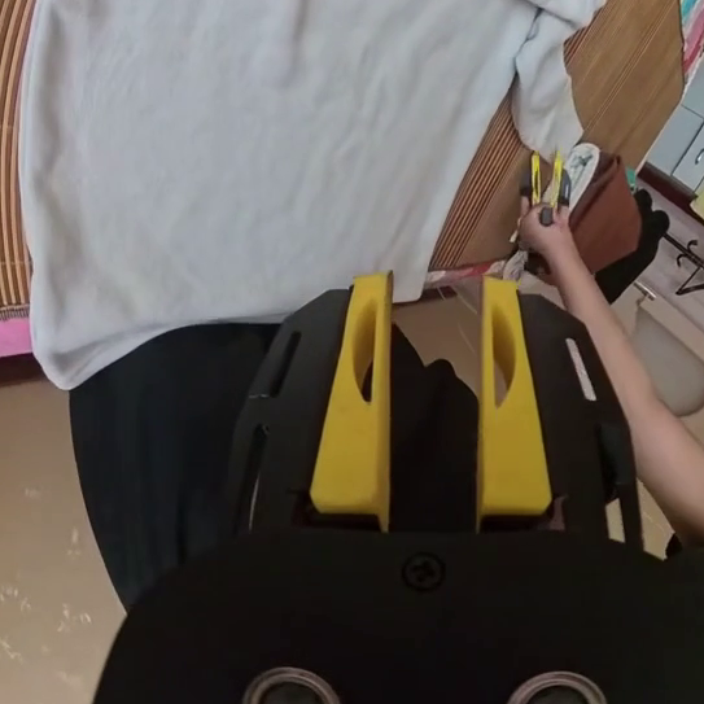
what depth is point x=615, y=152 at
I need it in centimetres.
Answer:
It's roughly 88.3 cm from the lens.
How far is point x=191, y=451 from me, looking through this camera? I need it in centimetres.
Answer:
That's 40.8 cm.
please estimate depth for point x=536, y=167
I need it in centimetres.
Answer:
68.5 cm.
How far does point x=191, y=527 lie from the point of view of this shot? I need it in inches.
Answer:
Its depth is about 14.9 in.
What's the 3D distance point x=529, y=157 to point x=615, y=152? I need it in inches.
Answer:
Roughly 22.3 in in a straight line.
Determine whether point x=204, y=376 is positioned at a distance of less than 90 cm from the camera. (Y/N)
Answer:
Y
